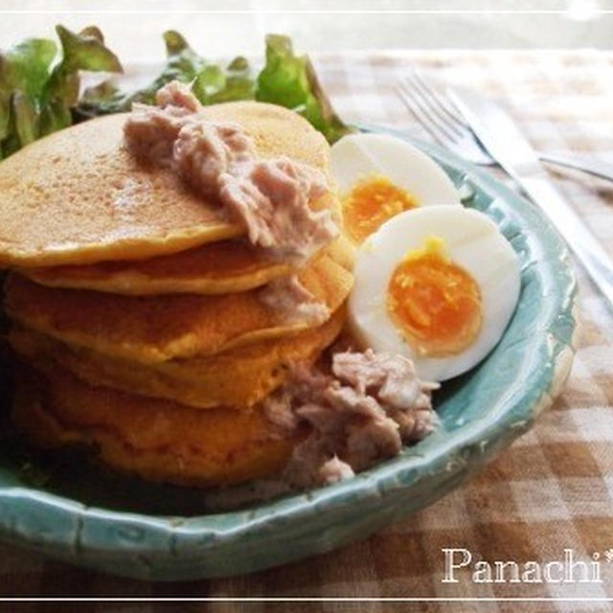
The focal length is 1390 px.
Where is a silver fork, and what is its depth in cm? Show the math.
Pixel: (442, 119)
Opposite edges: (401, 79), (487, 165)
Span in pixels = sqrt((487 - 401)^2 + (165 - 79)^2) = 122 px
Real span ≈ 4.6 cm
Depth = focal length * real span / span in pixels = 1390 * 4.6 / 122 = 52.4 cm
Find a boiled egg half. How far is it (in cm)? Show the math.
Pixel: (435, 289)
Opposite edges: (362, 347), (498, 230)
Span in pixels = sqrt((498 - 362)^2 + (347 - 230)^2) = 179 px
Real span ≈ 4.8 cm
Depth = focal length * real span / span in pixels = 1390 * 4.8 / 179 = 37.3 cm
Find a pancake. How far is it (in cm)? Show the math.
Pixel: (192, 371)
Opposite edges: (20, 356), (316, 359)
Span in pixels = sqrt((316 - 20)^2 + (359 - 356)^2) = 296 px
Real span ≈ 7.2 cm
Depth = focal length * real span / span in pixels = 1390 * 7.2 / 296 = 33.8 cm
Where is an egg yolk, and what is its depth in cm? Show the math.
Pixel: (434, 302)
Opposite edges: (417, 249), (451, 354)
Span in pixels = sqrt((451 - 417)^2 + (354 - 249)^2) = 110 px
Real span ≈ 3.0 cm
Depth = focal length * real span / span in pixels = 1390 * 3.0 / 110 = 37.9 cm
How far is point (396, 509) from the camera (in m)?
0.313
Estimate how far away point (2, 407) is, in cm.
36.4
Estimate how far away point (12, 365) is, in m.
0.370
